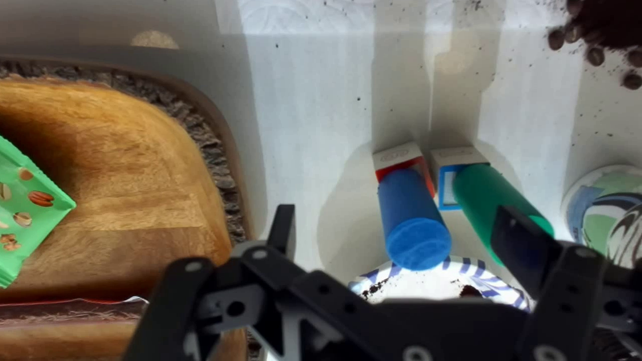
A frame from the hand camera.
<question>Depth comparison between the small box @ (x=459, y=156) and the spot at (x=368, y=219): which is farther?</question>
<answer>The spot at (x=368, y=219)</answer>
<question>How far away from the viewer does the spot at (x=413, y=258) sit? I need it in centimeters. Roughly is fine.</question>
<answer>Approximately 17 cm</answer>
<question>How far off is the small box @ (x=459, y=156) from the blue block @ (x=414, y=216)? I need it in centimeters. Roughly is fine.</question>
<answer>Approximately 8 cm</answer>
